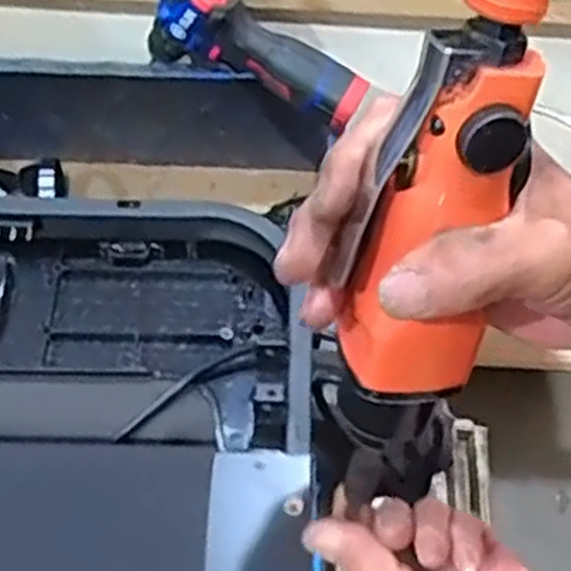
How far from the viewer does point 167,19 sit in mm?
804

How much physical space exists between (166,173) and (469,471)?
0.465 metres

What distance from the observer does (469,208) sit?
0.968 ft

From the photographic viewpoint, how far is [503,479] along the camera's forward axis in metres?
1.416

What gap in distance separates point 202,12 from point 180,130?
0.717ft

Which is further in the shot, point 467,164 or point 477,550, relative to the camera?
point 477,550

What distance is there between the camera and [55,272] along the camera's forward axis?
0.616m

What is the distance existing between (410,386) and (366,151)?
0.094 metres

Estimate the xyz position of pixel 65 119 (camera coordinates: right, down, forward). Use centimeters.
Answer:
(-23.8, -17.9, 97.3)

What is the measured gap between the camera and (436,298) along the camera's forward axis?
0.950 ft

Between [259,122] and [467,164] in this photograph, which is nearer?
[467,164]

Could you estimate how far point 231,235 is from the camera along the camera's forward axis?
2.001 feet

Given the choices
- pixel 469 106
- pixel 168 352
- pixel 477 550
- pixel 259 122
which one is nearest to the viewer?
pixel 469 106

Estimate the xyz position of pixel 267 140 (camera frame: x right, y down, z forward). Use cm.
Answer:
(-1.9, -15.9, 98.3)

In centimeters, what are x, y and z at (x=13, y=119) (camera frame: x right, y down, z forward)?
(-29.1, -17.7, 96.3)

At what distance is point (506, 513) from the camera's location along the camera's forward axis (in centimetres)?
138.9

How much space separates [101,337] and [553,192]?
35.5cm

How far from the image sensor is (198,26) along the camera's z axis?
796mm

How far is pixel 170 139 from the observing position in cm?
99.0

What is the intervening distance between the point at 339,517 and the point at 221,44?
1.682ft

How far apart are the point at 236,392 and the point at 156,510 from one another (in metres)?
0.225

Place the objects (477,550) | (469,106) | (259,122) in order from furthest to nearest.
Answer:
(259,122) > (477,550) > (469,106)

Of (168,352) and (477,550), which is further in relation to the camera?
(168,352)
